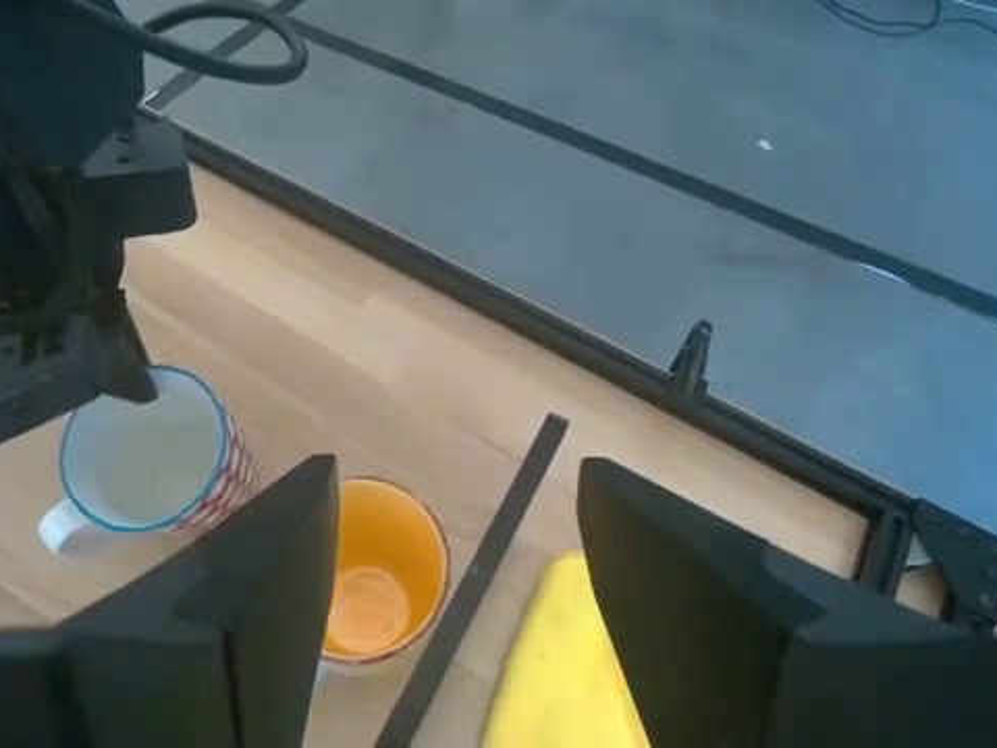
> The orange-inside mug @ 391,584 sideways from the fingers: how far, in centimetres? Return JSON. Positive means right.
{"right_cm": -2.3}
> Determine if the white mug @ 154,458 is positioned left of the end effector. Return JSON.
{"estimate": true}
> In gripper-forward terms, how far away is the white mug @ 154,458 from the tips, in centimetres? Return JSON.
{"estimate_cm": 21.2}
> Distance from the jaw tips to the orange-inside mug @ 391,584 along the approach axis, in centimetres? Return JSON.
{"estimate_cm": 23.5}
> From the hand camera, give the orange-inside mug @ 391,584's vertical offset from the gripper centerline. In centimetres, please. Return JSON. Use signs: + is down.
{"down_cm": 20.1}
